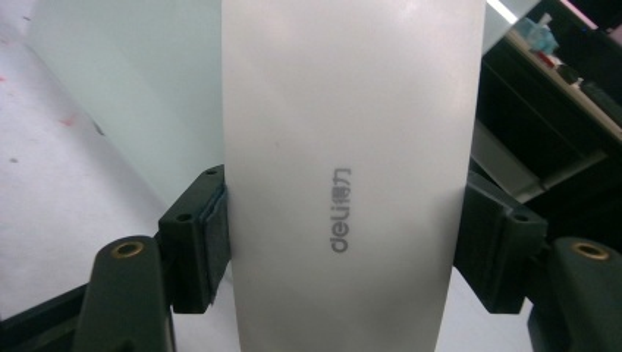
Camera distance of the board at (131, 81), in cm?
Estimated at 17.2 centimetres.

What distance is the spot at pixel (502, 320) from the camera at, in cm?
Roughly 29.2 centimetres from the viewpoint.

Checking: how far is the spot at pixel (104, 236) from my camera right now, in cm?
Estimated at 16.6 centimetres.

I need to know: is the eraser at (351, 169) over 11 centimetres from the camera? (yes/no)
no

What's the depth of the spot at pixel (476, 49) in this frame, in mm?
Somewhere near 77 millimetres.

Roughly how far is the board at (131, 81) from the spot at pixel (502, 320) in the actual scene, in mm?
approx 352 millimetres

